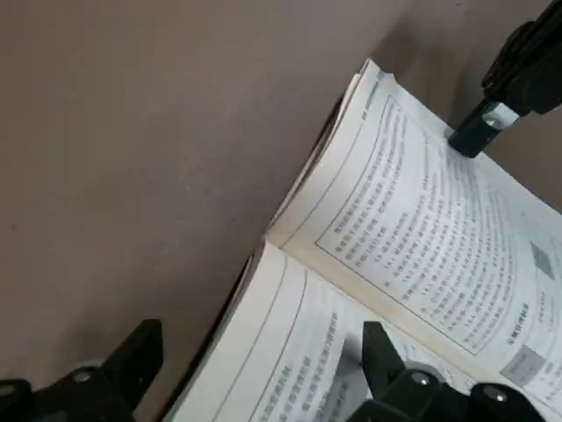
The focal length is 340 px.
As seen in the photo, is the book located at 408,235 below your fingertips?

no

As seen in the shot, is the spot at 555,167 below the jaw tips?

no

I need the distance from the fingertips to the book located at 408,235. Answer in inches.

3.6 inches

